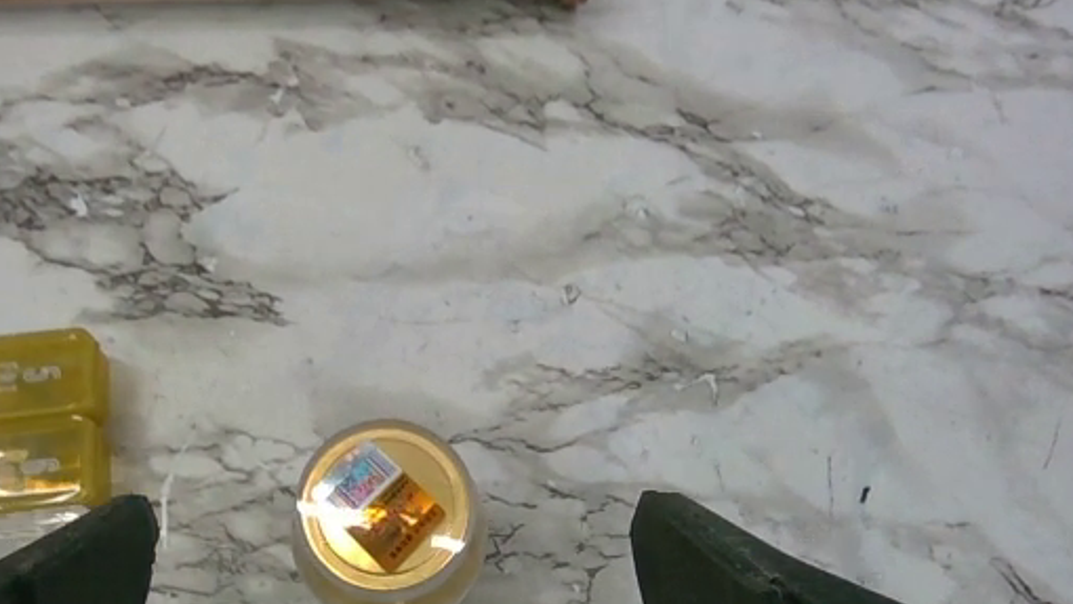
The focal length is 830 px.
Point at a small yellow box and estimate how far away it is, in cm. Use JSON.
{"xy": [41, 373], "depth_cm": 26.0}
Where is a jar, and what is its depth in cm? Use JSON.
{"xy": [388, 535], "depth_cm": 17.6}
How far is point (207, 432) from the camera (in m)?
0.281
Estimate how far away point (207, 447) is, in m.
0.279
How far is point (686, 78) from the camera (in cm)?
33.0
